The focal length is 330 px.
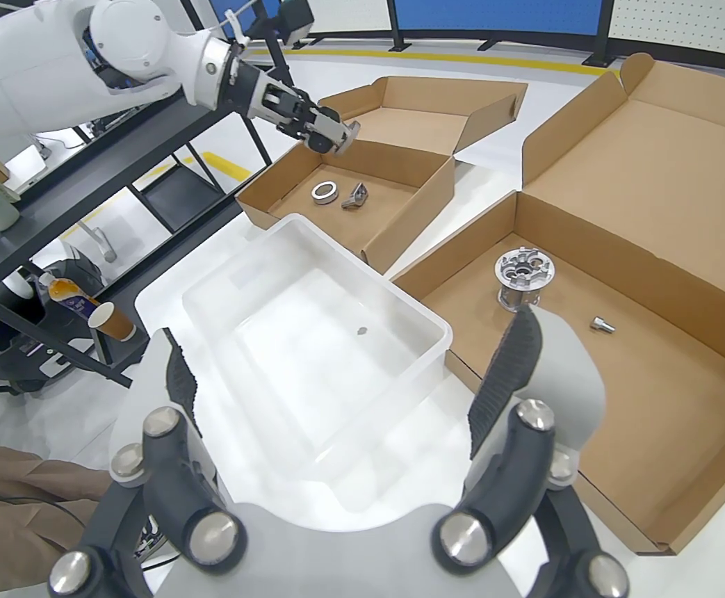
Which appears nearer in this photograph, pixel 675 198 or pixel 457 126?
pixel 675 198

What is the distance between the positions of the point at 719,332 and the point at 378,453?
350mm

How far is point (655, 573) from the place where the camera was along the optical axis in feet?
0.780

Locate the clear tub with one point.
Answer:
[281, 344]

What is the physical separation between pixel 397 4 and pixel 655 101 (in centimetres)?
243.2

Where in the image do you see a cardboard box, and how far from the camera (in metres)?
(648, 373), 0.315 metres

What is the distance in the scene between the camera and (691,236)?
309mm

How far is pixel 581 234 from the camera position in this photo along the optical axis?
0.379 metres

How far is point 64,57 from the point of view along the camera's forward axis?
28.3 centimetres

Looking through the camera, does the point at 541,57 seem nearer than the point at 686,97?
No

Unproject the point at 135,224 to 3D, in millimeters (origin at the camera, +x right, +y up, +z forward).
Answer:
(-1357, 428, 1925)

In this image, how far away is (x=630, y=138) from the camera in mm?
383

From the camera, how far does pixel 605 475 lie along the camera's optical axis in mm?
279

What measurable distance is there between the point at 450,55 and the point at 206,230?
1932 mm

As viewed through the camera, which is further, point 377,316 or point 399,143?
point 399,143

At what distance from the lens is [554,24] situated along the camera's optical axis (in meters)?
1.589

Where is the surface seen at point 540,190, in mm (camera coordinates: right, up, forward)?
(215, 129, 399)

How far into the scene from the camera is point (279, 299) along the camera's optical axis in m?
0.504

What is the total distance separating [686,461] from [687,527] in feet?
0.310
